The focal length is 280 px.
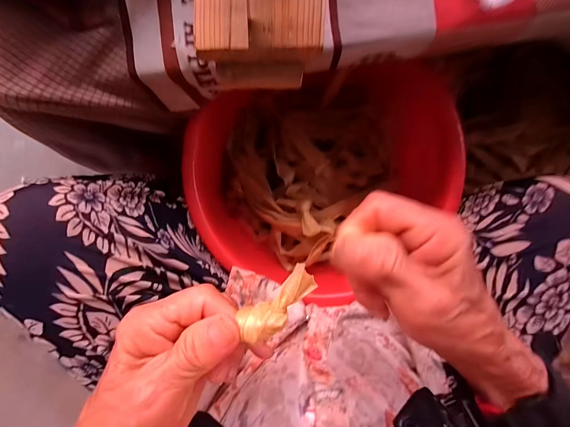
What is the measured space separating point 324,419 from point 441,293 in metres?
0.13

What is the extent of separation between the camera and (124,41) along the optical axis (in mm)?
223

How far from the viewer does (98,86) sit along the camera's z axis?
0.753 ft

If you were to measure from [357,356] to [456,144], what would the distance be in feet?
0.85

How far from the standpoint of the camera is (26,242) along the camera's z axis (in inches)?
7.22

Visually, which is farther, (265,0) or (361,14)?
(361,14)

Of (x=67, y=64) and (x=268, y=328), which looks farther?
(x=67, y=64)

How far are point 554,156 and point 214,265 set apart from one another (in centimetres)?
67.5

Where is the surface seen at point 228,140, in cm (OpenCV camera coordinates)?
(-8.4, -10.8, 41.1)

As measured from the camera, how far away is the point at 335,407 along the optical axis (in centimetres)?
20.0

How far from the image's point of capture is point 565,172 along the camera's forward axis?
1.806ft

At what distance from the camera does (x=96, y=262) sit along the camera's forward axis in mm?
200

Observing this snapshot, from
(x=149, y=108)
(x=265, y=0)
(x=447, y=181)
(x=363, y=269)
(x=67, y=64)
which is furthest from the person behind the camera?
(x=447, y=181)

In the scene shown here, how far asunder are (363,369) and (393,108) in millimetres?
324

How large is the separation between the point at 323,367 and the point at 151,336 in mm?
148

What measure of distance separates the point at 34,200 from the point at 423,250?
248mm

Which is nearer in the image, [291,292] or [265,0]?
[291,292]

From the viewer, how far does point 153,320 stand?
0.15 metres

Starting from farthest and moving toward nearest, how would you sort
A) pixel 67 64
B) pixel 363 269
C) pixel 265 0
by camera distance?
1. pixel 67 64
2. pixel 265 0
3. pixel 363 269

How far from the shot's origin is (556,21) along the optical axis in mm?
228

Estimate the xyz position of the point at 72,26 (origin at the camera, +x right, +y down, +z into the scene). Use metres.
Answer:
(-0.165, -0.145, 0.215)

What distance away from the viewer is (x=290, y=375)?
0.23 metres

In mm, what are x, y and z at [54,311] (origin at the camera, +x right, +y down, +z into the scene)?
(-157, 67, 188)
